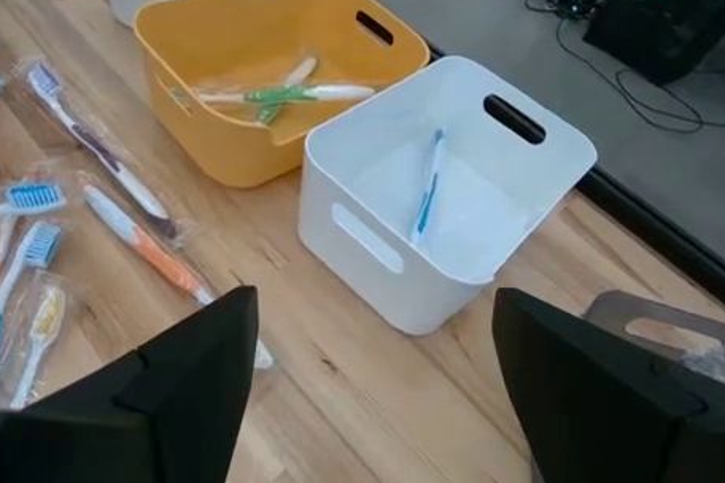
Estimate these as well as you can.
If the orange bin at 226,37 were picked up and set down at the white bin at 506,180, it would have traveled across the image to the right.
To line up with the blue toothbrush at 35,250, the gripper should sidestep left.
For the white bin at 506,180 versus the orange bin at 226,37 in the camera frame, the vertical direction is down.
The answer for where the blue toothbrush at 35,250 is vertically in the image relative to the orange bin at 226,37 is down.
